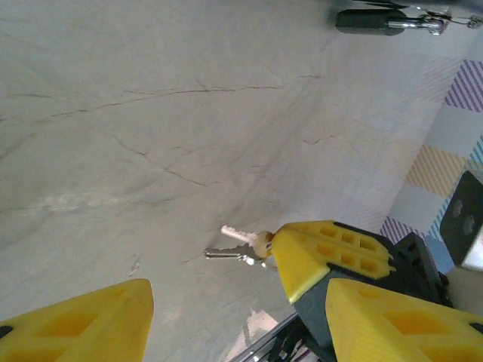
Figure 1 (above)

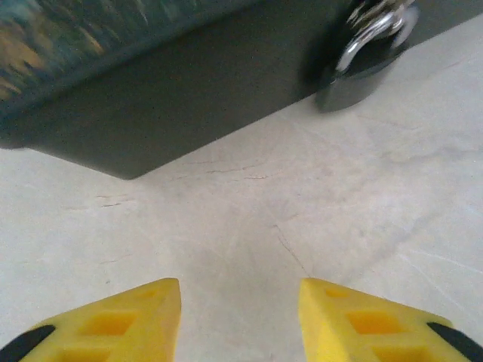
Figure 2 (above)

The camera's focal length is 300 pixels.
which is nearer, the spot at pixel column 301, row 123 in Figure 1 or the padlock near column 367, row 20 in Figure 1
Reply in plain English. The padlock near column 367, row 20 in Figure 1, it seems.
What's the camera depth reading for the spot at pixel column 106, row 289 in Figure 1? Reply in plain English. Depth: 8.1 cm.
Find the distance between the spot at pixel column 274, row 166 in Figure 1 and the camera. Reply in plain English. It's 20.2 cm away.
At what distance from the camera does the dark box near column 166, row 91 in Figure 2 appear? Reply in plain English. It's roughly 8.3 cm from the lens.
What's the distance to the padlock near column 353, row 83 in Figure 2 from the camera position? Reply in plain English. Maybe 11.5 cm.
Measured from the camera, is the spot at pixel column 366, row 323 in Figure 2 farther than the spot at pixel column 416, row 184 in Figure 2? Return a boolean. false
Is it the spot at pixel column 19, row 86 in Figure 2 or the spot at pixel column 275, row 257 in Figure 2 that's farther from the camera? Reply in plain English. The spot at pixel column 275, row 257 in Figure 2 is further away.
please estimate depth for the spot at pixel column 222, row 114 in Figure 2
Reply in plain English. The spot at pixel column 222, row 114 in Figure 2 sits about 11.8 cm away.
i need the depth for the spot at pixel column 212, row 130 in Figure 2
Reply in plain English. Its depth is about 13.0 cm.
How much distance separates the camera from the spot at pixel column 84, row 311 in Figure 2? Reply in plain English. Looks like 6.9 cm.
